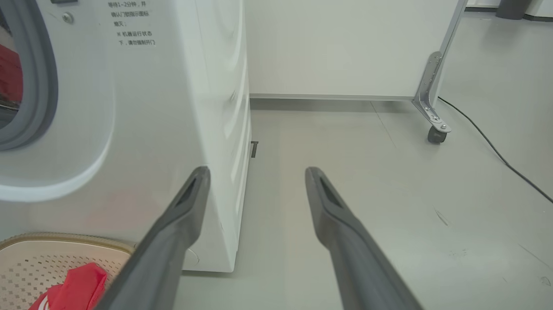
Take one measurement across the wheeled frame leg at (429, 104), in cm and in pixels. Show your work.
Real span ≈ 23.3 cm
Opposite edges: (425, 67), (435, 142)
Apparent span = √((435 − 425)² + (142 − 67)²) = 76 px
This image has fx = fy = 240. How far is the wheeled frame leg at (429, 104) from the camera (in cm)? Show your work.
Distance from the camera = focal length × real span ÷ apparent span = 240 × 23.3 ÷ 76 = 73.6 cm
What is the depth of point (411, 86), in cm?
76.6
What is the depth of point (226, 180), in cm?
34.0
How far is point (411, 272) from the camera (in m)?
0.425
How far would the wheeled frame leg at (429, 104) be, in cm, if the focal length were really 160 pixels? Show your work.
Distance from the camera = focal length × real span ÷ apparent span = 160 × 23.3 ÷ 76 = 49.1 cm
